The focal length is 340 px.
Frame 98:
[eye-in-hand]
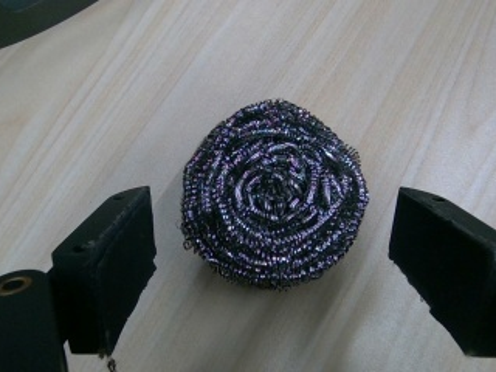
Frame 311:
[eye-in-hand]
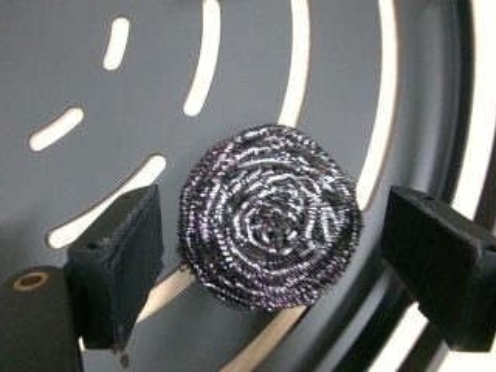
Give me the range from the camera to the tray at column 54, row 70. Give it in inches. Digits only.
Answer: 5.7
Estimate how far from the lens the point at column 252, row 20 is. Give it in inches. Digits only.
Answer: 6.0
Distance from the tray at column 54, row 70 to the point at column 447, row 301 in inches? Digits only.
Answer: 6.5
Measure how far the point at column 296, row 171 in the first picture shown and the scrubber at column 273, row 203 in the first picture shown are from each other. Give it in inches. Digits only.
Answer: 0.5
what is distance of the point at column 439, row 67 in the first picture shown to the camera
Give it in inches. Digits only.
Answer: 5.9
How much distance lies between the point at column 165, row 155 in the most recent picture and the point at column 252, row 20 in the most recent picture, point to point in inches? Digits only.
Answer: 2.9
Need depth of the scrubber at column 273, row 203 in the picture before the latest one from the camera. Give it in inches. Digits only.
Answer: 3.7
